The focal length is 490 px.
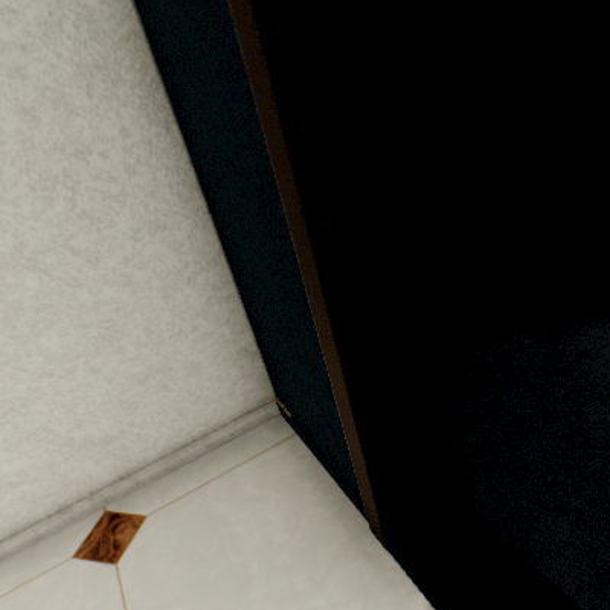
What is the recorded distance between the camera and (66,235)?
1.25 m

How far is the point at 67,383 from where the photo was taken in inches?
53.7

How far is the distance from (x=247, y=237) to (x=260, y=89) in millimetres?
479

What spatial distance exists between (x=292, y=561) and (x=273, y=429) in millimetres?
520

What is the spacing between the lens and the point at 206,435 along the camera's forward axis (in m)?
1.61

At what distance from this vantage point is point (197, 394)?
5.10 feet

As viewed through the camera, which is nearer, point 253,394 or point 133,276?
point 133,276

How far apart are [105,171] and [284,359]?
2.09 ft

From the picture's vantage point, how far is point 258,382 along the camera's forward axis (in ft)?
5.40

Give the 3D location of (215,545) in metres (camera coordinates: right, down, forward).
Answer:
(-0.25, 0.67, 1.29)

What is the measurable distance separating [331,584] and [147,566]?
529mm

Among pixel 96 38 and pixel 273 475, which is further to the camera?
pixel 273 475

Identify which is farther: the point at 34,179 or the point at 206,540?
the point at 206,540

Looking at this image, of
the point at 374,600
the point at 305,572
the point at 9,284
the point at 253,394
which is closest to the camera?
the point at 374,600

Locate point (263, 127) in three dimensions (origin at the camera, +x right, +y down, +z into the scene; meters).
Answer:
(-0.06, -0.25, 0.75)

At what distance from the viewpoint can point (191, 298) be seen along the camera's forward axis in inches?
56.9

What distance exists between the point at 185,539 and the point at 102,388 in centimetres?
49

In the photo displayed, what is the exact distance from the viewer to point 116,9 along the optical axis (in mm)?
1163

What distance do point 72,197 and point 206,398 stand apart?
2.28ft

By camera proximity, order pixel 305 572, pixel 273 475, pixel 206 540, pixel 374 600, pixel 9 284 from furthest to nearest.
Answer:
pixel 273 475 → pixel 206 540 → pixel 9 284 → pixel 305 572 → pixel 374 600

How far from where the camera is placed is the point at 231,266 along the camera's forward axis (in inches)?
57.2

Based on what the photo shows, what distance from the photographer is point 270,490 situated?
4.63 feet

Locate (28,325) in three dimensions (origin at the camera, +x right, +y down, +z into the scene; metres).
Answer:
(-0.70, 0.06, 1.28)
